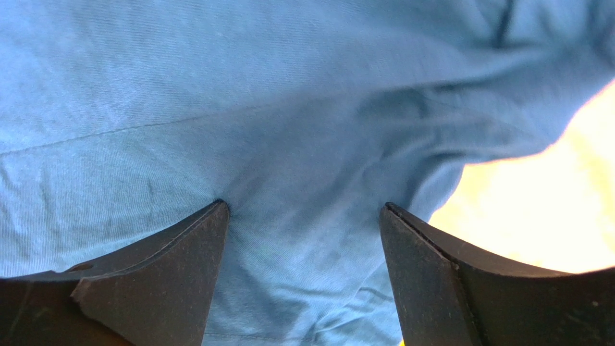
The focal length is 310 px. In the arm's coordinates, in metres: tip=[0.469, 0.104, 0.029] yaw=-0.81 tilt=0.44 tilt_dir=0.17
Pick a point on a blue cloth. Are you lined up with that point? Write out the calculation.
Blue cloth: pixel (310, 109)
Spot straight below the gripper: (298, 199)
Error right in the picture: about 0.007 m
Error up in the picture: about 0.044 m
Picture right, in the arm's axes = (cos(yaw), sin(yaw)) = (cos(-0.81), sin(-0.81)) = (0.689, -0.724)
Picture up, in the arm's axes = (-sin(yaw), cos(yaw)) = (0.724, 0.689)
Move = error right * picture right + error up * picture up = 0.007 * (0.689, -0.724) + 0.044 * (0.724, 0.689) = (0.037, 0.025) m
New position = tip + move = (0.469, 0.104) + (0.037, 0.025) = (0.506, 0.129) m
Distance to move = sqrt(0.037^2 + 0.025^2) = 0.045 m
Lined up (within 0.02 m)? 0.045 >= 0.02, so no
